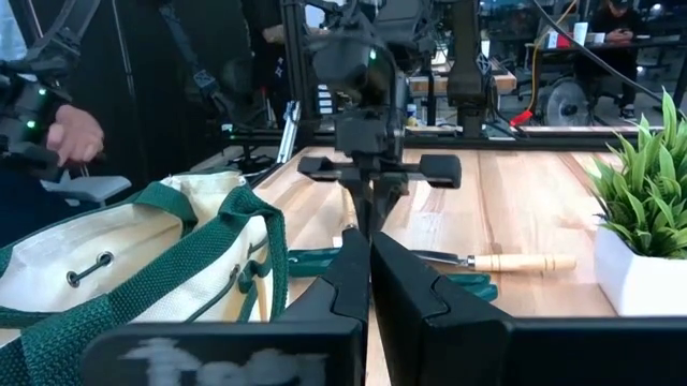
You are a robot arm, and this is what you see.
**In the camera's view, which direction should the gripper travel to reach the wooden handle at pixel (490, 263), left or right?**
Right.

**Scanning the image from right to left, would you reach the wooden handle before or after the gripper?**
Before.

